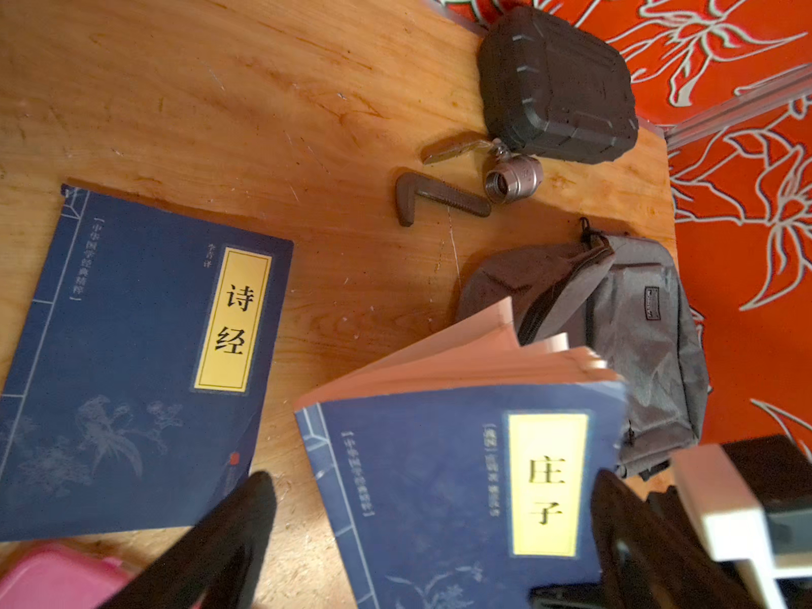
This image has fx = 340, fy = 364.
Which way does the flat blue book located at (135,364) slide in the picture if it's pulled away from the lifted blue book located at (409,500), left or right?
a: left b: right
a
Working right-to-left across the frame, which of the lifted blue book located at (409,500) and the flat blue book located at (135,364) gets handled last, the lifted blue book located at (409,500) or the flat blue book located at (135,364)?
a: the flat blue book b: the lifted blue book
a
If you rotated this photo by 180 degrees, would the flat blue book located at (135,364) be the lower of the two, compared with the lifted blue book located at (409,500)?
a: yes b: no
a
